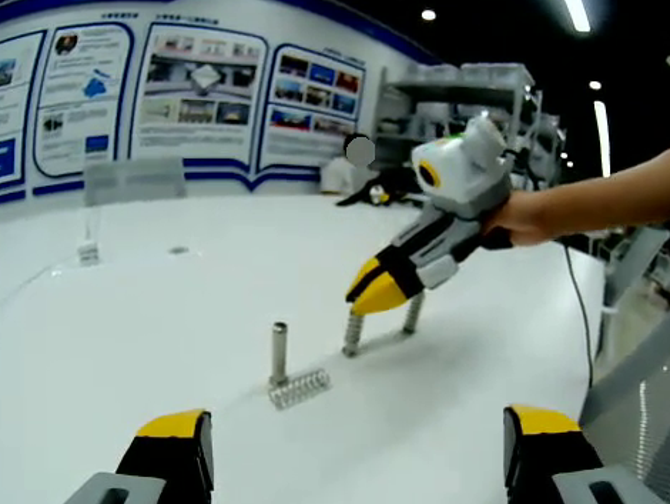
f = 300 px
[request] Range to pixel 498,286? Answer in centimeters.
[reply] Around 54.0 cm
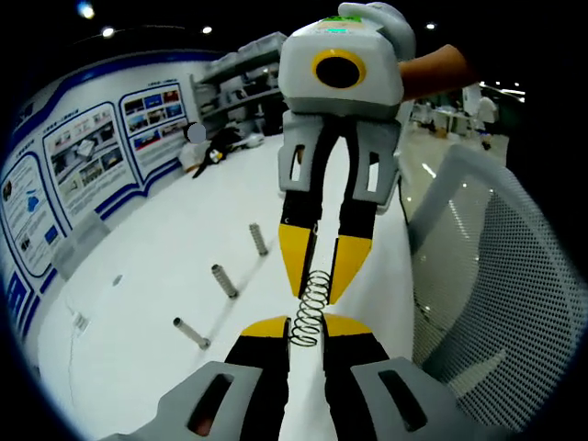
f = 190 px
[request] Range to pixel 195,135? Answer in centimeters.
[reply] Around 195.3 cm
